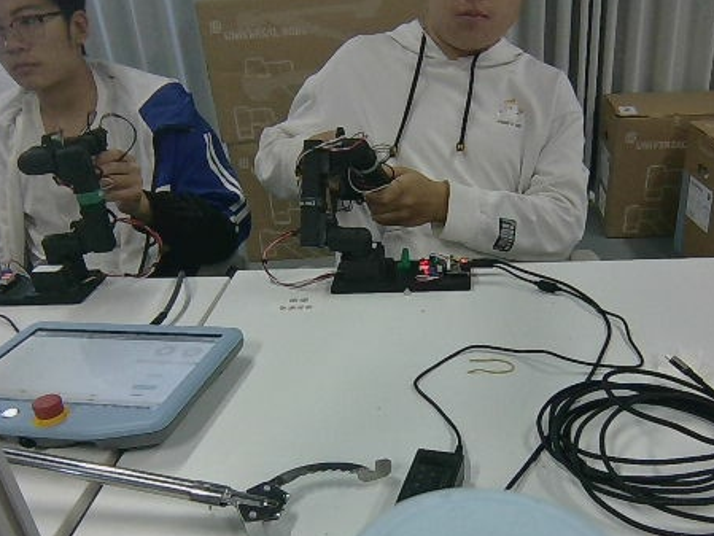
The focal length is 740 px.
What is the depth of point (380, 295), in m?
1.035
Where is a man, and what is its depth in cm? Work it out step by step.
Location: (477, 123)
Edges: (285, 122), (582, 122)
Apparent span = 582 - 285 = 297 px
Actual span ≈ 55.9 cm
Distance from the camera = focal length × actual span / apparent span = 740 × 55.9 / 297 = 139.3 cm
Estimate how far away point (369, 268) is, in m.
1.049
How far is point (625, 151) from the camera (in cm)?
278.9
